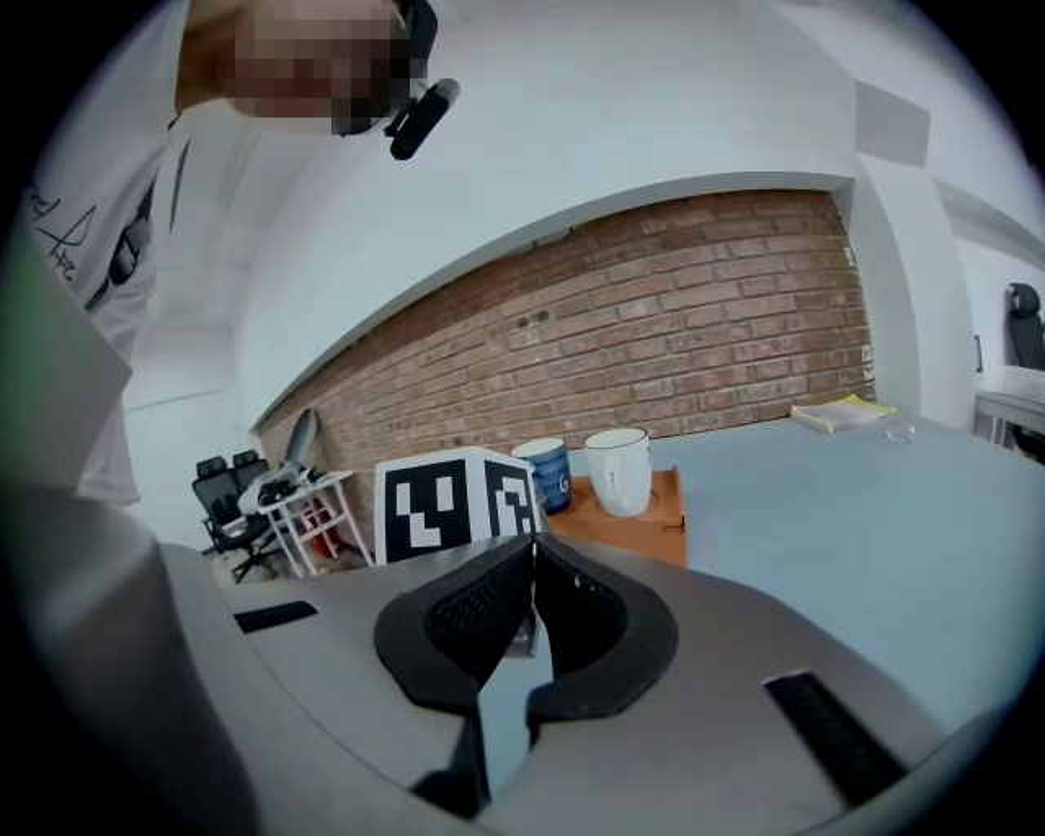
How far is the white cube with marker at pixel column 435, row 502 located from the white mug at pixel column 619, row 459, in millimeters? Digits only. 196
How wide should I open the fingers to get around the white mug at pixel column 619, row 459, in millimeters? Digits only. 66
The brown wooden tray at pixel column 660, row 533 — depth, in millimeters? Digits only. 240
